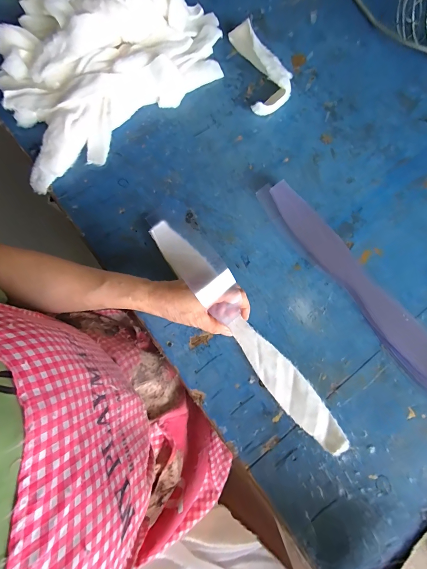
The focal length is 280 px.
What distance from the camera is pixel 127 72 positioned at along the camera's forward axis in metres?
0.426

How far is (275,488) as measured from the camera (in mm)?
340

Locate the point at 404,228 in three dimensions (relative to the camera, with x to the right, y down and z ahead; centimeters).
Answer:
(29.1, -8.7, 41.2)

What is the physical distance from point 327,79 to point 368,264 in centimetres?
34.0

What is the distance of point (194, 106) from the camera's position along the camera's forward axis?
465 mm

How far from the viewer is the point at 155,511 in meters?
0.355

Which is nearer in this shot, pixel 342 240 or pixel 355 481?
pixel 355 481

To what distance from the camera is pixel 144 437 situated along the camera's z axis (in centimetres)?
28.7

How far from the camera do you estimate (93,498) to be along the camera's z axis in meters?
0.196

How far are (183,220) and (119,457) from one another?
0.990 ft

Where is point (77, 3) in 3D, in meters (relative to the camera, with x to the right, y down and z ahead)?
(-0.216, -0.449, 0.434)

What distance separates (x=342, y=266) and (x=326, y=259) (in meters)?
0.025

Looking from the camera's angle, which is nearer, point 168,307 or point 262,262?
point 168,307

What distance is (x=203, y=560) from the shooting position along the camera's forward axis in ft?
2.249

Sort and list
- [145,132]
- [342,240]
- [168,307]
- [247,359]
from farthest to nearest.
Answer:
[145,132] → [342,240] → [247,359] → [168,307]

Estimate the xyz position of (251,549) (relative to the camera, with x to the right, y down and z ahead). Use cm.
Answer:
(8.7, 60.8, 65.9)

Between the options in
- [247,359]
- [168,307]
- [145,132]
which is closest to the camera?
[168,307]

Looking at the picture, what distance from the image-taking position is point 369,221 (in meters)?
0.414

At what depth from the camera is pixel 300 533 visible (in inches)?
13.10

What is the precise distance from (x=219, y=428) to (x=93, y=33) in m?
0.611

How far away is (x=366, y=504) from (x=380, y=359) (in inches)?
6.71

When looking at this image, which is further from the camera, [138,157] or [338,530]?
[138,157]

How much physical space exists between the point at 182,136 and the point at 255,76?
18.2 centimetres
